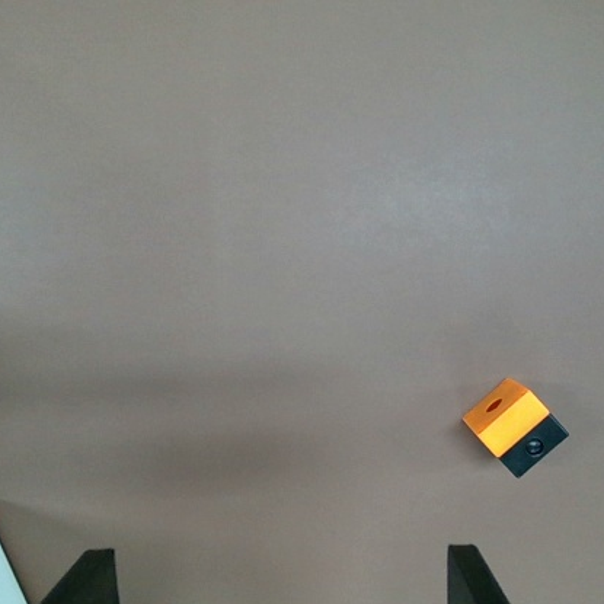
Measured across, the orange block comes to 0.071 m.
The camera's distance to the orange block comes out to 0.577 m.
